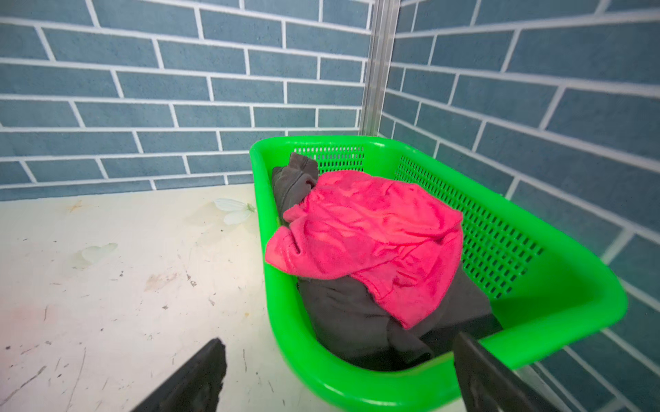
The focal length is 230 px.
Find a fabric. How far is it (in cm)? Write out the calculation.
Pixel: (370, 226)
Edges: (298, 204), (453, 276)
Apparent span = sqrt((453 - 298)**2 + (276 - 204)**2) = 171 px
Real span ~ 16.2 cm
Depth = focal length * real span / apparent span = 230 * 16.2 / 171 = 21.8 cm
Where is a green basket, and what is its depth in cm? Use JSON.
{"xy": [555, 294], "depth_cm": 20.5}
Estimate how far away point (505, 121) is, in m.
0.269
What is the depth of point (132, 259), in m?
0.276
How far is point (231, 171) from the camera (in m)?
0.474
